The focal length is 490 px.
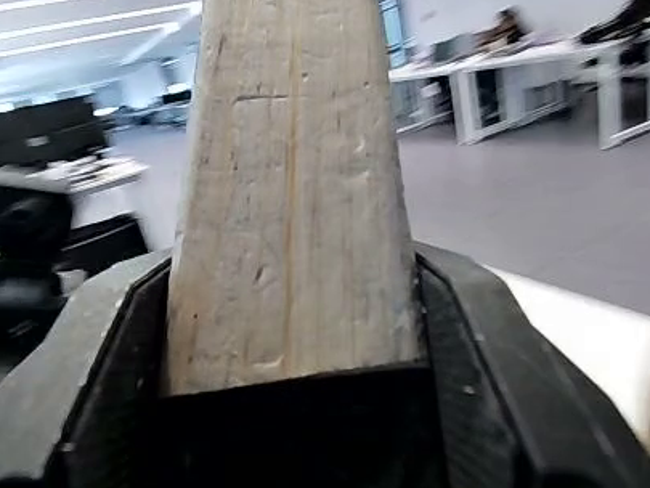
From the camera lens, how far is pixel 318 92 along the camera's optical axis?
0.087 meters

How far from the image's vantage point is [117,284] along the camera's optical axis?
7.3 centimetres

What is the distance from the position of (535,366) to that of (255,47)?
0.232ft

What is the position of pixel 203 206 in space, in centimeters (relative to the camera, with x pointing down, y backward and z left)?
(-0.6, -7.9, 2.0)

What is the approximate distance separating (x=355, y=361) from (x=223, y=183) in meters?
0.036

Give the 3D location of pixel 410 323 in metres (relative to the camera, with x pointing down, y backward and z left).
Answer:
(0.012, -0.075, -0.013)

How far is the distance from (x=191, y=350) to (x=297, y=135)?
0.040 metres

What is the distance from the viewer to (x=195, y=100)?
0.087 m

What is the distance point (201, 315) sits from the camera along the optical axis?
7.4 cm

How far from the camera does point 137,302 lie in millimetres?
69

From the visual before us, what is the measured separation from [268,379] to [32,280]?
219mm

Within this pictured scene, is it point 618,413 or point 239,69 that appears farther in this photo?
point 239,69

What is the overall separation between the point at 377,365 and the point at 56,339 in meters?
0.045

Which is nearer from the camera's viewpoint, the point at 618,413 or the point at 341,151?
the point at 618,413

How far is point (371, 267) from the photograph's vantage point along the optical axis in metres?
0.077

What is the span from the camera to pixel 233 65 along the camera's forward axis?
89 mm

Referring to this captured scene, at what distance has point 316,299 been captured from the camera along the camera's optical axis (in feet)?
0.245

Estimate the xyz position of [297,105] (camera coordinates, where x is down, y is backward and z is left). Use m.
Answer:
(-0.025, -0.086, 0.005)

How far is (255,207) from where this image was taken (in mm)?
79

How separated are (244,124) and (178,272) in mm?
28
